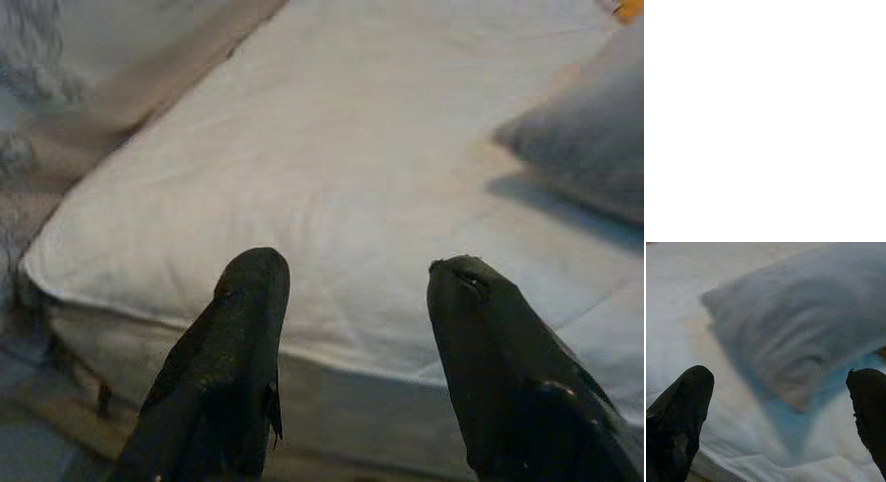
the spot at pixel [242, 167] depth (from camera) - 500mm
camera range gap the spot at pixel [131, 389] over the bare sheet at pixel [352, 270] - 160mm
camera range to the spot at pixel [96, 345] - 488mm
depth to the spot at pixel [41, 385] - 555mm
